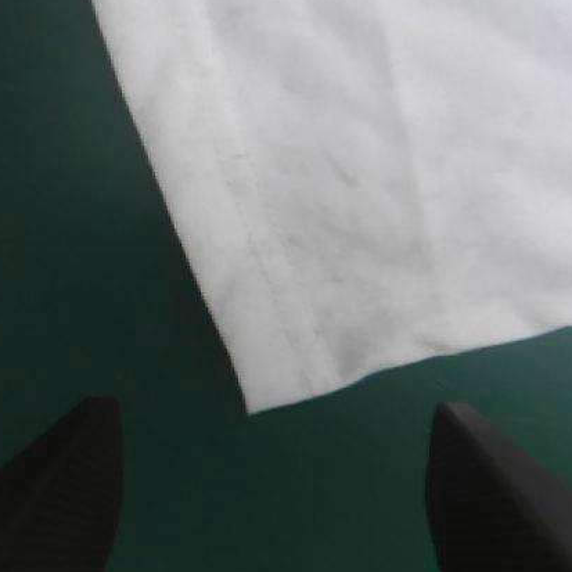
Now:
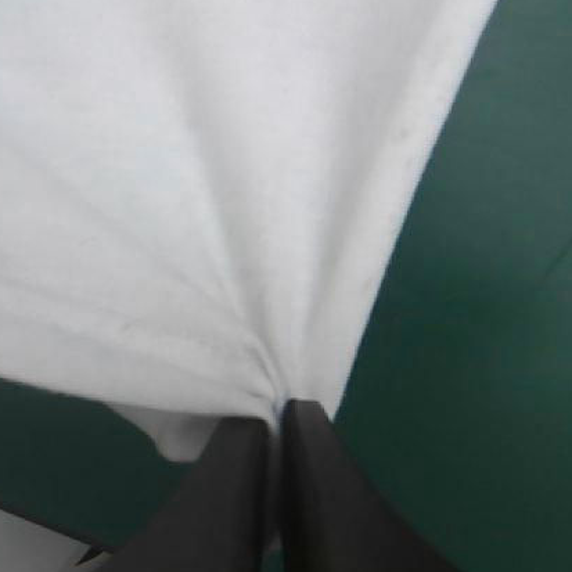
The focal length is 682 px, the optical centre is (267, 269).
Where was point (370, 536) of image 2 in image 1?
on the gripper
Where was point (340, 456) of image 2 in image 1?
on the gripper
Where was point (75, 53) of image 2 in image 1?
[128, 53]
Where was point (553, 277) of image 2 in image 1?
out of view
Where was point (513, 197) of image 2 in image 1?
out of view
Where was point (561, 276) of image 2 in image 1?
out of view
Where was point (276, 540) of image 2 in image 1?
on the gripper
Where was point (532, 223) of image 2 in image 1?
out of view
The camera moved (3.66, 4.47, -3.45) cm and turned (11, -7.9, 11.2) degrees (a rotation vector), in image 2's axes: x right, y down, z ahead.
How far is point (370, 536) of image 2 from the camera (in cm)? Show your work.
Match in image 1: it moves with the camera, so can't triangulate
Estimated depth ≈ 7.8 cm
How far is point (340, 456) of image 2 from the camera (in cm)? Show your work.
Match in image 1: it moves with the camera, so can't triangulate
Estimated depth ≈ 9.8 cm
